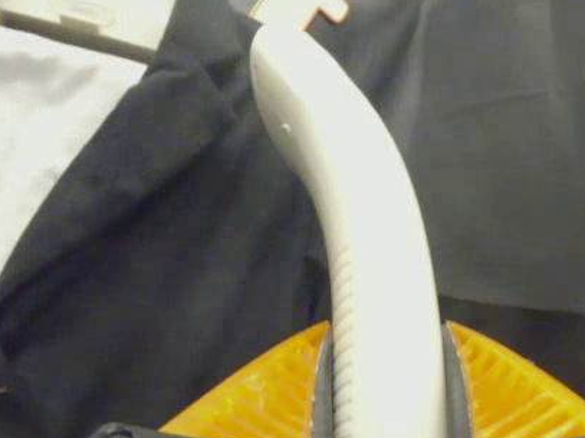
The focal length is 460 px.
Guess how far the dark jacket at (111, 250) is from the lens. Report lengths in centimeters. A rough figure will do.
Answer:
25 cm
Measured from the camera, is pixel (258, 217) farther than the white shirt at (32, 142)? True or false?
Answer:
true
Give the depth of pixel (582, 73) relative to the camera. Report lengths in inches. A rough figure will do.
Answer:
20 in
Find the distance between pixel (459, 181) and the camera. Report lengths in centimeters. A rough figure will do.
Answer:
73 cm
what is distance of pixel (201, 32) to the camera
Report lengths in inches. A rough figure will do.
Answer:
10 in
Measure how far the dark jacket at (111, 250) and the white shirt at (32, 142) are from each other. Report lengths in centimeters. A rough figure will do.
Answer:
8 cm
